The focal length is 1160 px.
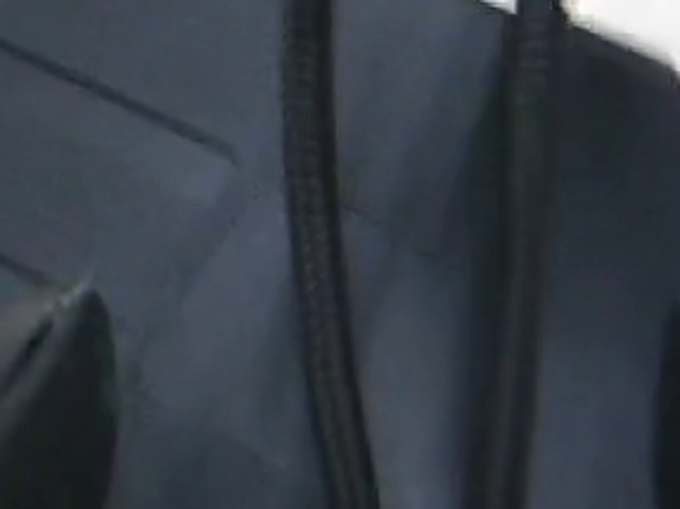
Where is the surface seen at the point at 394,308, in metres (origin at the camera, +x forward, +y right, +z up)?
(0.216, 0.010, -0.010)

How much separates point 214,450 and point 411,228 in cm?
5.4

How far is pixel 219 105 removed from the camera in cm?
23.8

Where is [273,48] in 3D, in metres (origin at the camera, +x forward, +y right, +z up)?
(0.243, -0.014, 0.043)

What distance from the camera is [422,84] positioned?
0.779ft

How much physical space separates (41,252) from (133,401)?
0.036m

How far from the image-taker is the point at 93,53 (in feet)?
0.803

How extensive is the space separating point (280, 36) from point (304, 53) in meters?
0.012

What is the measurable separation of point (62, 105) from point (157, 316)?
0.053 m

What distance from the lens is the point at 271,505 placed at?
201 millimetres

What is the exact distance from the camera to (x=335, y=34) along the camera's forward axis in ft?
0.800

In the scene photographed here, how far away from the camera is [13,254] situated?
0.734ft

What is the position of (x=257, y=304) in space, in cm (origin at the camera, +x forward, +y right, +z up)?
(21.7, -1.5, -0.9)

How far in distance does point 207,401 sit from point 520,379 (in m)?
0.055

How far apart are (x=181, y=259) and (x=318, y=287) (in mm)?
27

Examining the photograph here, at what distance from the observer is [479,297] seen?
216mm

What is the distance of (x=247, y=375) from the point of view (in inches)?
8.31

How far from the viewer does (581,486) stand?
20.1cm
